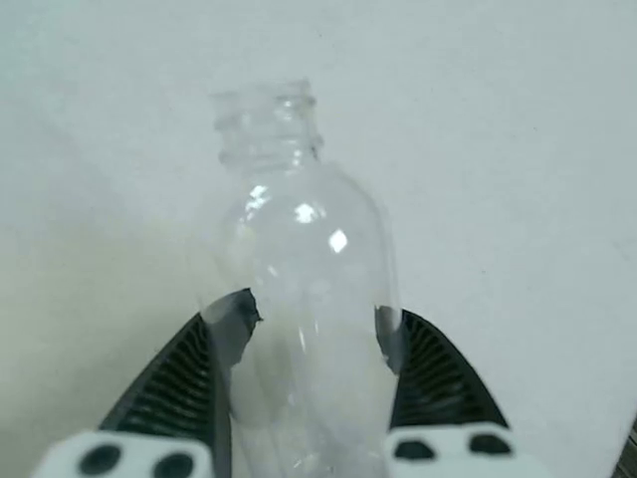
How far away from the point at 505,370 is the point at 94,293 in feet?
0.483

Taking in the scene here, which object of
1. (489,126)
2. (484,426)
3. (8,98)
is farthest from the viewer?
(489,126)

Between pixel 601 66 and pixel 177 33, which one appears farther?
pixel 601 66

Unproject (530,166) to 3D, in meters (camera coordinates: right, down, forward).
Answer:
(0.091, -0.032, 0.201)

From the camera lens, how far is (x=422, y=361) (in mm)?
101

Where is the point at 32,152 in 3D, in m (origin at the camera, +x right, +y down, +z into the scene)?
(-0.088, -0.026, 0.134)

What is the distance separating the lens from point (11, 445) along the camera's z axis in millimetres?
117

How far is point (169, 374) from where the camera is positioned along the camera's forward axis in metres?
0.097

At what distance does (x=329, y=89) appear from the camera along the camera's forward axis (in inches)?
6.88

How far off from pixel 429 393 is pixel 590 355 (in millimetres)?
135

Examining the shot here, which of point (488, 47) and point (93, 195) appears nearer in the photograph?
point (93, 195)

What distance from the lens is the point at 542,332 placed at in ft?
0.603

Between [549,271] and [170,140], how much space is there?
0.160 meters

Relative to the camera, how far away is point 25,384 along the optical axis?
4.76 inches

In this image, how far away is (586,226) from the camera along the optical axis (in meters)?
0.205

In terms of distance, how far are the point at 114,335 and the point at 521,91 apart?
0.197 metres

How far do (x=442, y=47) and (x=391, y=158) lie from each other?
0.207 feet

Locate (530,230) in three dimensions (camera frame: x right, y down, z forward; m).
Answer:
(0.087, -0.004, 0.193)

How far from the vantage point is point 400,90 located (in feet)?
0.611

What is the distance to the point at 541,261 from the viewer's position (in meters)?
0.192

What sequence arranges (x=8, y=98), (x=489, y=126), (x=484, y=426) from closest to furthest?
(x=484, y=426) → (x=8, y=98) → (x=489, y=126)

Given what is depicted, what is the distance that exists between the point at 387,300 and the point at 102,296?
90mm

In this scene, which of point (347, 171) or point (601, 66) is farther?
point (601, 66)
